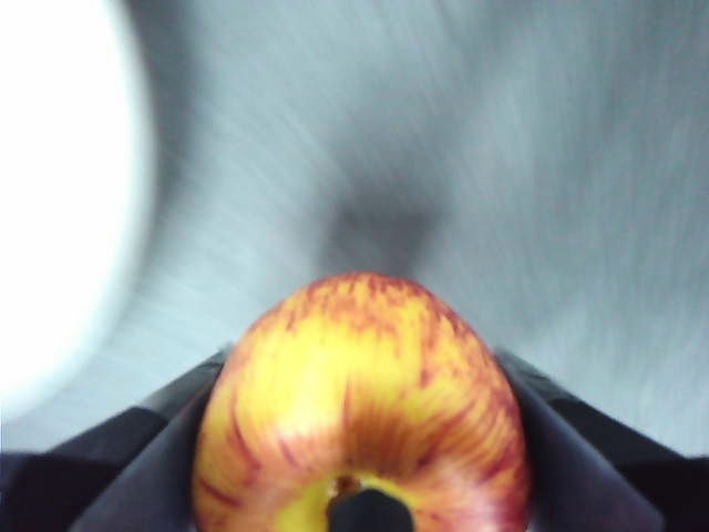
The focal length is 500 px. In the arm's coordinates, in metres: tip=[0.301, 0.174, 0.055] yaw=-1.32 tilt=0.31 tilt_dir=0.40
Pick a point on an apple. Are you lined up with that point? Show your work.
Apple: at (360, 417)
Spot straight below the gripper: (362, 361)
Gap right in the image ≈ 0.002 m
Gap up in the image ≈ 0.005 m, after correcting for the viewing angle (in raw pixels, the point is below the landing spot)
Image right, in the arm's axes = (cos(yaw), sin(yaw)) = (cos(-1.32), sin(-1.32)) = (0.248, -0.969)
Image up, in the arm's axes = (-sin(yaw), cos(yaw)) = (0.969, 0.248)
Move = gap right · image right + gap up · image up = 0.002 · (0.248, -0.969) + 0.005 · (0.969, 0.248) = (0.005, -0.001) m
Target = tip + move = (0.301, 0.174) + (0.005, -0.001) = (0.306, 0.173) m
Length of the move = √(0.005² + (-0.001)²) = 0.005 m
Lined up (within 0.02 m)? 0.005 < 0.02, so yes
